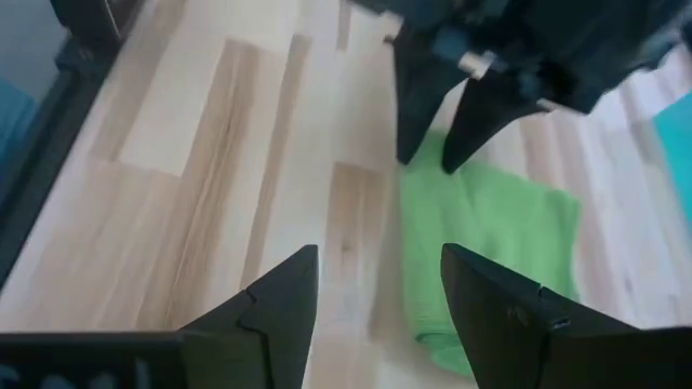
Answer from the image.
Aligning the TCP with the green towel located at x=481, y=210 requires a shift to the right.
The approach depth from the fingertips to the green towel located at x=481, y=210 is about 15.3 cm.
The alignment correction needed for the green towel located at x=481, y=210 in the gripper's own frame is 9.4 cm to the right and 4.9 cm down.
